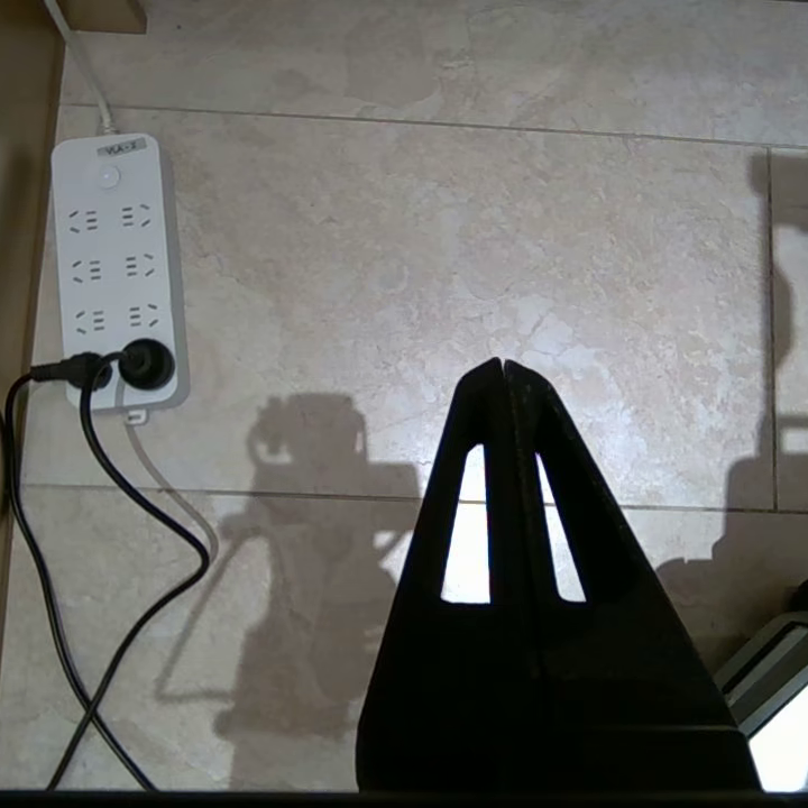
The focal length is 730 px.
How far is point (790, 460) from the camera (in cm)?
63.2
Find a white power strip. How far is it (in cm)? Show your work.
Location: (118, 254)
Endpoints: (109, 136), (129, 415)
Span in the image = sqrt((129 - 109)^2 + (415 - 136)^2) = 280 px
Real span ≈ 23.0 cm
Depth = focal length * real span / span in the image = 730 * 23.0 / 280 = 60.0 cm
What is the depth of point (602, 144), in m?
0.652
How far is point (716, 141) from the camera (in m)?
0.658
